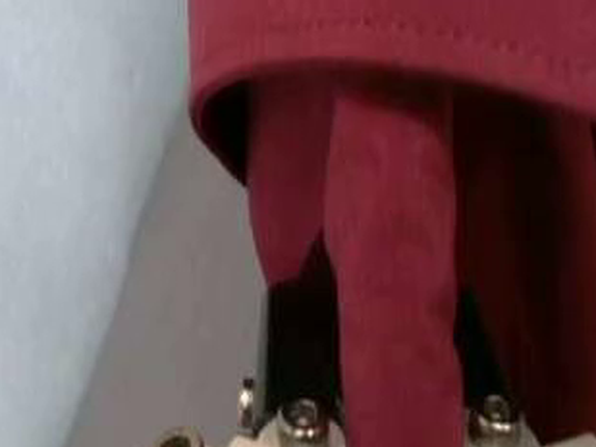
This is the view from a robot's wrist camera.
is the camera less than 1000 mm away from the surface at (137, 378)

Yes

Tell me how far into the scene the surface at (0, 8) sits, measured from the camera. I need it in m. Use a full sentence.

Seen from the camera, the surface at (0, 8) lies at a depth of 0.551 m.

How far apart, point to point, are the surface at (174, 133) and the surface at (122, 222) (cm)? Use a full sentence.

Going straight from the surface at (174, 133) to the surface at (122, 222) covers 12.1 cm.

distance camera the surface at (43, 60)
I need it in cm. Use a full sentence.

The range from the camera to the surface at (43, 60) is 58.9 cm.

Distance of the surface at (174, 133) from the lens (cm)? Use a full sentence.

The camera sees the surface at (174, 133) at a depth of 75.9 cm.

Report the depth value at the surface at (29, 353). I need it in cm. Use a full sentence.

The surface at (29, 353) appears at a camera distance of 56.4 cm.

